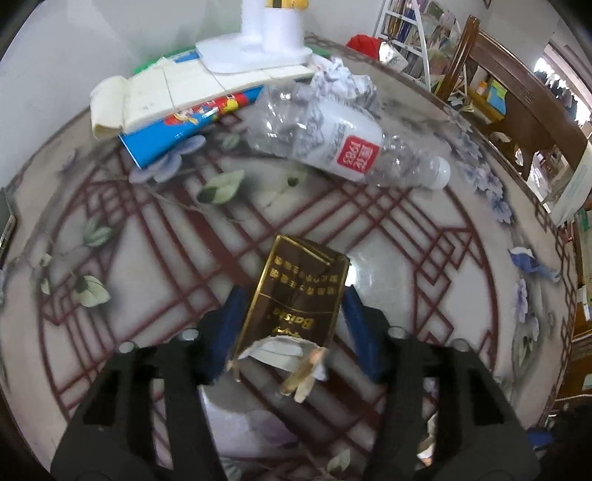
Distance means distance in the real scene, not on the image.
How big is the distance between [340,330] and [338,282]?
0.034 metres

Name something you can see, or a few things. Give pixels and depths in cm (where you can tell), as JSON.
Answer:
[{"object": "crushed clear plastic bottle", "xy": [333, 137]}, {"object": "blue cartoon-printed box", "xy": [192, 124], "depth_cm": 18.2}, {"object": "brown-and-gold cigarette pack", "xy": [292, 296], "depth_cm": 12.2}, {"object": "round glass-topped table", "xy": [463, 237]}, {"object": "wooden chair", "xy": [518, 107]}]

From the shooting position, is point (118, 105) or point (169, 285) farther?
point (118, 105)

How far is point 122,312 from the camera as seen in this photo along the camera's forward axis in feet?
0.377

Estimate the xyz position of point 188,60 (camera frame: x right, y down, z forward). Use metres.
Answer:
(-0.157, -0.253, 0.238)

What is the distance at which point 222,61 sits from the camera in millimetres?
215

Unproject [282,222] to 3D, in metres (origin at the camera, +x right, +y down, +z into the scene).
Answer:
(-0.008, -0.007, 0.158)

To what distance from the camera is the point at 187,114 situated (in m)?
0.182

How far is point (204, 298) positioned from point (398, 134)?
25.1cm

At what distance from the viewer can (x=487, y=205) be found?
0.195 meters

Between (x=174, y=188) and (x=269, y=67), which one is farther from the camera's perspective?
(x=269, y=67)

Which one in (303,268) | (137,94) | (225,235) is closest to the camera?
(303,268)

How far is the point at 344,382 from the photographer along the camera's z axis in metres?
0.112

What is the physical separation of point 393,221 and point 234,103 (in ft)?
0.621

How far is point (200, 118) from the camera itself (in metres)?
0.185

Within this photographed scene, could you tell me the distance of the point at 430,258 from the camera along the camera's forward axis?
156 millimetres

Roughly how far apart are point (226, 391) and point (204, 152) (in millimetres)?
185

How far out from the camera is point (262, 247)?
148 millimetres
